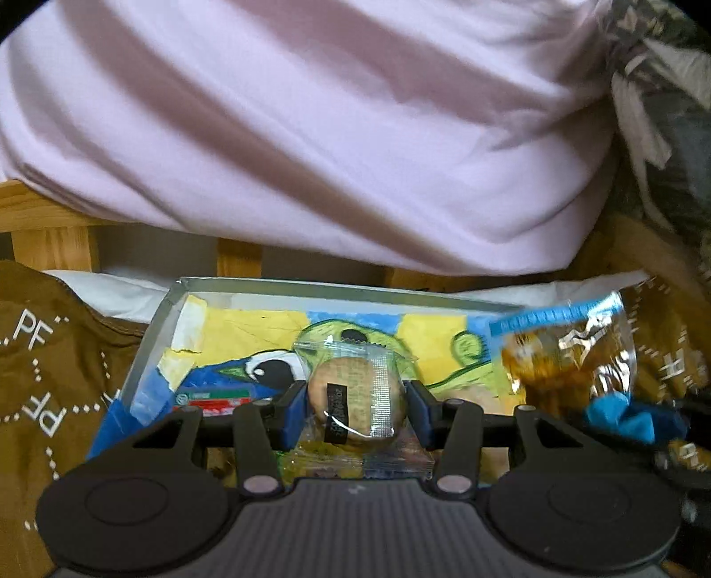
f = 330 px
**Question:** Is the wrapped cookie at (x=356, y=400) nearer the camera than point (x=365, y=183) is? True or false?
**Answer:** True.

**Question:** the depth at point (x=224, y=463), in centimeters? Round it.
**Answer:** 17

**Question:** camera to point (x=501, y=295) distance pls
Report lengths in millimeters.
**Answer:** 347

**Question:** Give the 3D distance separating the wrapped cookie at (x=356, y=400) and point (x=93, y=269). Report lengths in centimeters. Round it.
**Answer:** 30

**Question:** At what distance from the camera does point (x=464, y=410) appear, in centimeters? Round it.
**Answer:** 10

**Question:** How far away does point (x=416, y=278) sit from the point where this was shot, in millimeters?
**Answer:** 357

